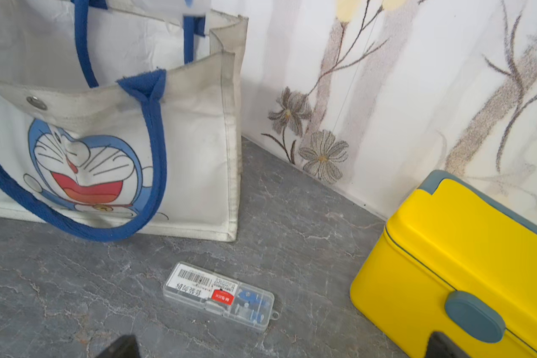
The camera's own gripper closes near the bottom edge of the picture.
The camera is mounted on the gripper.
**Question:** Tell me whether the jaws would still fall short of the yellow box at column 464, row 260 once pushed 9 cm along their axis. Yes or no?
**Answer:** Yes.

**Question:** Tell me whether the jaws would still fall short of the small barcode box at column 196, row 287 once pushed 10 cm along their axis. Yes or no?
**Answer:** Yes.

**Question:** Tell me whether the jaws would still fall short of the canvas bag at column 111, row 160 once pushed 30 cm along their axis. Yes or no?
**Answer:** No.

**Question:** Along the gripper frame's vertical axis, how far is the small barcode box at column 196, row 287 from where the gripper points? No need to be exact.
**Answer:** Down: 0.15 m.

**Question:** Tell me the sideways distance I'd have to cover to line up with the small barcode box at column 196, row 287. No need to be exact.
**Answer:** Left: 0.09 m.

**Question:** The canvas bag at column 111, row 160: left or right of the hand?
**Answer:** Left.

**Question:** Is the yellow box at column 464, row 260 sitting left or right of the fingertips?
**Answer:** Right.

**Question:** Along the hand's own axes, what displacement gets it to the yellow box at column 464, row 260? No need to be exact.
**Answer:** Right: 0.17 m, down: 0.08 m, forward: 0.15 m.

